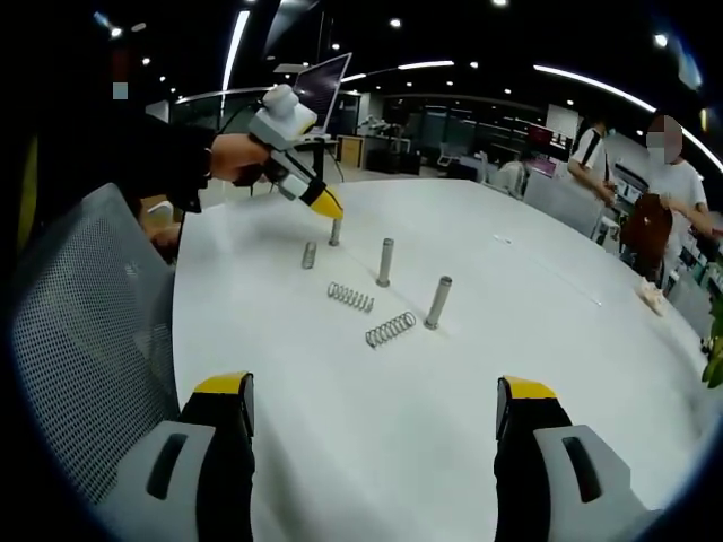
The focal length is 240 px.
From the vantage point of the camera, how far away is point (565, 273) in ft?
1.228

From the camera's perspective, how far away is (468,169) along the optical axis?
3910mm

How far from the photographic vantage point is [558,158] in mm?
2106

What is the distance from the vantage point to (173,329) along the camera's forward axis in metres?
0.187

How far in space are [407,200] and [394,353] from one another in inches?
19.22

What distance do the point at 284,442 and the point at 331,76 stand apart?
2.338 feet

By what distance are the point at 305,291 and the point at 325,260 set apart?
73 millimetres

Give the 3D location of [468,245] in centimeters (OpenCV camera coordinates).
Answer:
(17.8, -5.5, 41.1)

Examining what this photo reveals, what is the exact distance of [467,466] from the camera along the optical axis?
0.119 metres

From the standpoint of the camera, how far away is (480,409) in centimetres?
16.0

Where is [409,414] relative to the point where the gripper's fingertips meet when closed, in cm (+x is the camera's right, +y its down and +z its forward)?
(2.5, 4.3, 3.1)

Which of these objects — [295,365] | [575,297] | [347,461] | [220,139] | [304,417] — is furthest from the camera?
[575,297]

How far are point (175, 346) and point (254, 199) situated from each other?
1.510 feet

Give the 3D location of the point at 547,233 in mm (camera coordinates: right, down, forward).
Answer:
(537, -129, 576)

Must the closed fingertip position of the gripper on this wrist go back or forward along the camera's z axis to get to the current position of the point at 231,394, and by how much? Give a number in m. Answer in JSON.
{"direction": "back", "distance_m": 0.055}

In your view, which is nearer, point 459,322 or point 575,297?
point 459,322

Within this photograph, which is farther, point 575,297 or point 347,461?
point 575,297

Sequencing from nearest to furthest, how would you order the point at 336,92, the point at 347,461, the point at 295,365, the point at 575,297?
the point at 347,461, the point at 295,365, the point at 575,297, the point at 336,92

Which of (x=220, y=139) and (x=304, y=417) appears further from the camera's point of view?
(x=220, y=139)

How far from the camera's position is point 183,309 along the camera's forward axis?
21.2cm

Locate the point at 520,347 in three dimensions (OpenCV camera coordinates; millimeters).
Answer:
(163, 78, 217)

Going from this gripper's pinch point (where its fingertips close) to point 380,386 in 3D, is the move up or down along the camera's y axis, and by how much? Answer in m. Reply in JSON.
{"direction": "down", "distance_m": 0.027}

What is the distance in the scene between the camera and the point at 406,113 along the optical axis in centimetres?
459.8

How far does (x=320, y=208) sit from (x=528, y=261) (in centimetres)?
38.7

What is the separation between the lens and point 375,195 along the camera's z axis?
60.8 cm

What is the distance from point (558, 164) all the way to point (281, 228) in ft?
11.264

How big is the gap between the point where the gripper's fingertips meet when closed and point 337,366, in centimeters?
7.3
